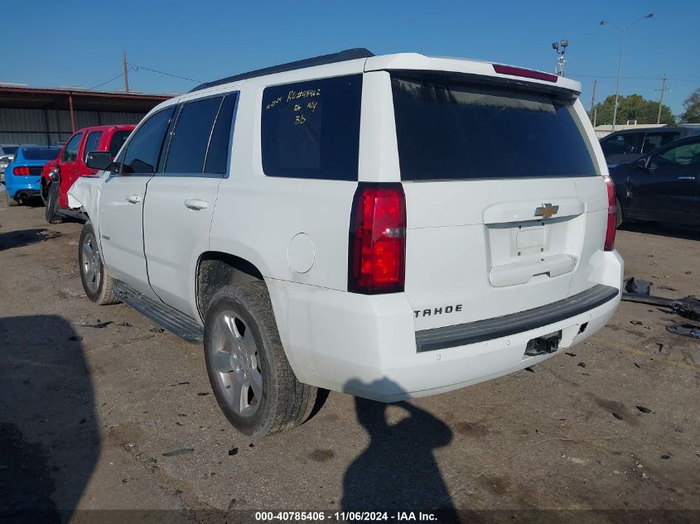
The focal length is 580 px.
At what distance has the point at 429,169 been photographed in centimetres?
271

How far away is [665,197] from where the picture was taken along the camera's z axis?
9.70 m

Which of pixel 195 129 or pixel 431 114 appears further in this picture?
pixel 195 129

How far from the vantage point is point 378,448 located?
3.34 metres

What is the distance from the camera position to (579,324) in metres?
3.26

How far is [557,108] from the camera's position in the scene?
3.52 meters

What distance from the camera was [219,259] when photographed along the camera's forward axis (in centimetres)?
359

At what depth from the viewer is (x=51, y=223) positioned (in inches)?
497

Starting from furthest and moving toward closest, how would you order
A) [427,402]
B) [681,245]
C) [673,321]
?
[681,245], [673,321], [427,402]

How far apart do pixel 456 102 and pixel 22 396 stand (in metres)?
3.40

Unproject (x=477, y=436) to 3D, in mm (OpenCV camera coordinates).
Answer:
(760, 1042, 3459)

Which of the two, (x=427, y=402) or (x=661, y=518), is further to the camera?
(x=427, y=402)

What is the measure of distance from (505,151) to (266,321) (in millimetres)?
1554

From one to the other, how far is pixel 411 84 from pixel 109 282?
4.19 metres

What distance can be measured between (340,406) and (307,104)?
197 cm

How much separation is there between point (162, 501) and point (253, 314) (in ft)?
3.32

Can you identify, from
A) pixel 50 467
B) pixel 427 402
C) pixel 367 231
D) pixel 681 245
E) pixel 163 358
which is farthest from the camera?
pixel 681 245

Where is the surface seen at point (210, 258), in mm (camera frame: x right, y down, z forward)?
(-873, -21, 3643)

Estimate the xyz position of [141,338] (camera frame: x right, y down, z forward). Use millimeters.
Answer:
(-1852, 676, 5148)

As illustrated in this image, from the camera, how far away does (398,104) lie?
8.80ft

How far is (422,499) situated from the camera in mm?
2855

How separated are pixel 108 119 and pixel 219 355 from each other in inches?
1617
